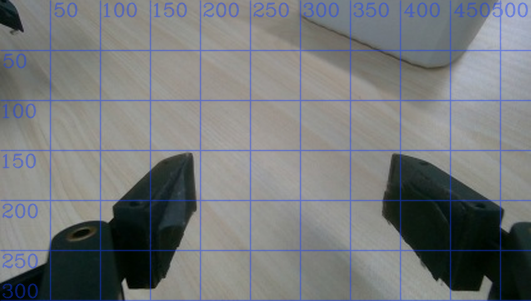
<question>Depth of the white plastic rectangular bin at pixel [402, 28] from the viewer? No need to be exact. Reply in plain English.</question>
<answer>The white plastic rectangular bin at pixel [402, 28] sits about 19 centimeters away.</answer>
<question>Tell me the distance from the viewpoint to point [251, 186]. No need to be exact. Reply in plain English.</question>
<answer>Estimated at 17 centimeters.</answer>
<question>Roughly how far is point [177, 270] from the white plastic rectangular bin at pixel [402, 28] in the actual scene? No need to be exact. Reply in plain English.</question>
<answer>Approximately 21 centimeters.</answer>
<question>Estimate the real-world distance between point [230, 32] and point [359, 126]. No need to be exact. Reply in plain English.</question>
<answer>roughly 15 centimeters</answer>
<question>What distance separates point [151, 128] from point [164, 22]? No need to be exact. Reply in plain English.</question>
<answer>roughly 14 centimeters</answer>
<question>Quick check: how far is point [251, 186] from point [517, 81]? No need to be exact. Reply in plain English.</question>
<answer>20 centimeters or so.</answer>
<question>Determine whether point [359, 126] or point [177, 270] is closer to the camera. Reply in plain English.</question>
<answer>Point [177, 270], I think.</answer>
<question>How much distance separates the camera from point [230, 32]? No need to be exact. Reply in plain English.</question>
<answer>25 centimeters from the camera.</answer>
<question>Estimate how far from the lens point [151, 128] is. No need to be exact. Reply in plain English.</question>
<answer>Estimated at 20 centimeters.</answer>
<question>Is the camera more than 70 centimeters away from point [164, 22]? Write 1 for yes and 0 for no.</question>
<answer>0</answer>
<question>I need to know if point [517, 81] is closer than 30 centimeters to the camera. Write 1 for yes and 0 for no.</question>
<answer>1</answer>
